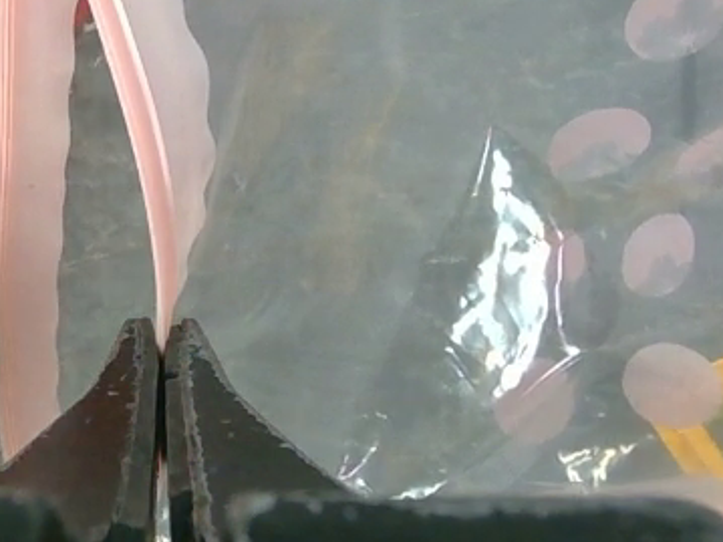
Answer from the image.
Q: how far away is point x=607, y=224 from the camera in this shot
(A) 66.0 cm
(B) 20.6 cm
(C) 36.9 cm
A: C
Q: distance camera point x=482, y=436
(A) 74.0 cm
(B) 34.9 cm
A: B
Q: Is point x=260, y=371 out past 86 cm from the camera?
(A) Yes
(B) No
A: B
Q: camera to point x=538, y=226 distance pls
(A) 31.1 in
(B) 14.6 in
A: B
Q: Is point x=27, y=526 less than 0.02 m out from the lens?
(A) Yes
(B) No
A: B
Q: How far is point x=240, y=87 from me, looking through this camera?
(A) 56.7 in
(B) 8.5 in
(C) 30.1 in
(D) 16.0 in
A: D
